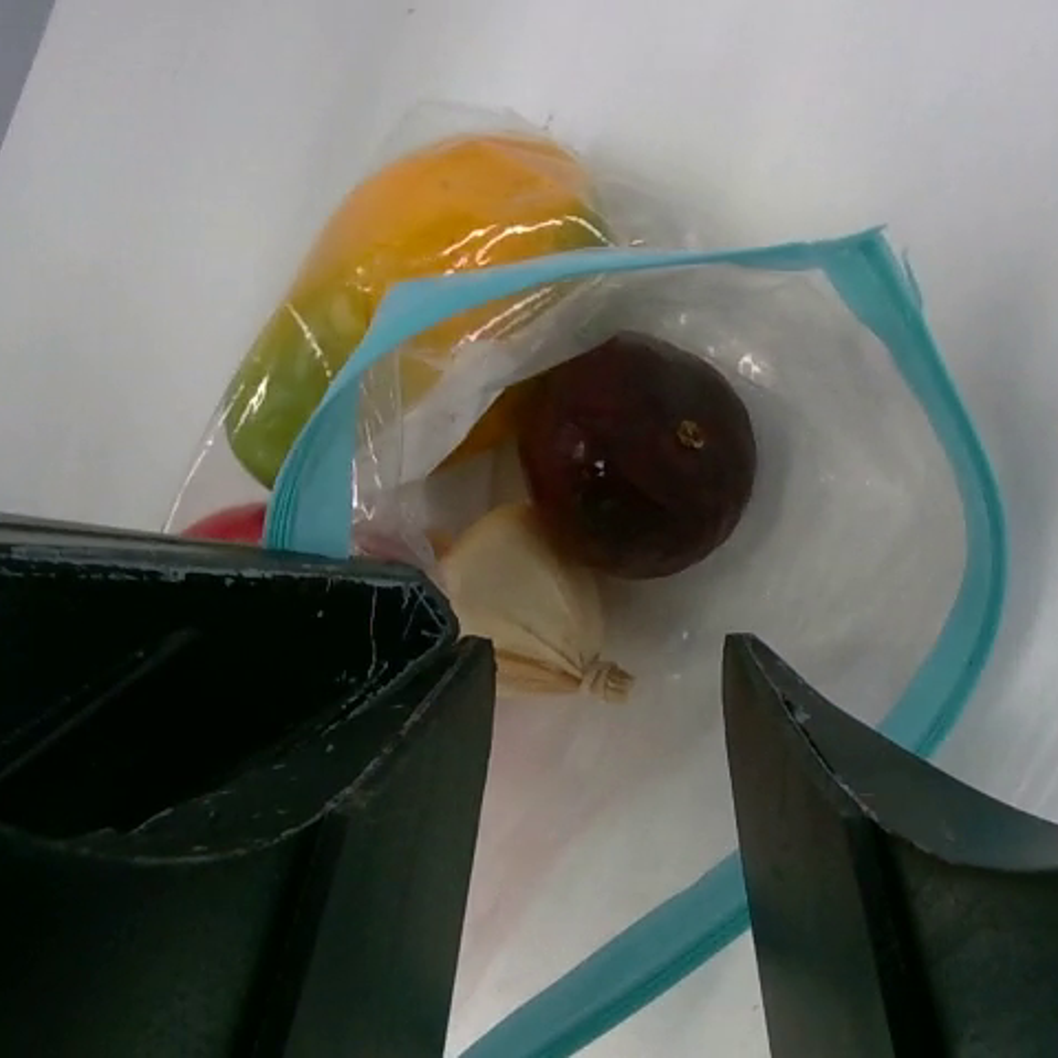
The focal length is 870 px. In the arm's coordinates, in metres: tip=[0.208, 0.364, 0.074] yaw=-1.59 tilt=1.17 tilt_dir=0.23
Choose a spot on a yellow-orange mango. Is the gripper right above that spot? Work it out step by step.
Yellow-orange mango: at (435, 217)
Where the gripper would land: (737, 676)
Gap right in the image ~ -0.042 m
Gap up in the image ~ 0.096 m
Image right, in the arm's axes = (cos(yaw), sin(yaw)) = (cos(-1.59), sin(-1.59)) = (-0.019, -1.000)
Image up, in the arm's axes = (-sin(yaw), cos(yaw)) = (1.000, -0.019)
Move = gap right * image right + gap up * image up = -0.042 * (-0.019, -1.000) + 0.096 * (1.000, -0.019) = (0.097, 0.040) m
Goal = tip + move = (0.208, 0.364) + (0.097, 0.040) = (0.305, 0.404) m
Distance to move = sqrt(0.097**2 + 0.040**2) = 0.105 m
Lined up (within 0.02 m)? 0.105 >= 0.02, so no
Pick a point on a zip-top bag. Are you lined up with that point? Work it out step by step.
Zip-top bag: at (849, 508)
Where the gripper would land: (737, 676)
Gap right in the image ~ 0.028 m
Gap up in the image ~ 0.037 m
Image right, in the arm's axes = (cos(yaw), sin(yaw)) = (cos(-1.59), sin(-1.59)) = (-0.019, -1.000)
Image up, in the arm's axes = (-sin(yaw), cos(yaw)) = (1.000, -0.019)
Move = gap right * image right + gap up * image up = 0.028 * (-0.019, -1.000) + 0.037 * (1.000, -0.019) = (0.036, -0.029) m
Goal = tip + move = (0.208, 0.364) + (0.036, -0.029) = (0.244, 0.335) m
Distance to move = sqrt(0.036**2 + (-0.029)**2) = 0.046 m
Lined up (within 0.02 m)? 0.046 >= 0.02, so no
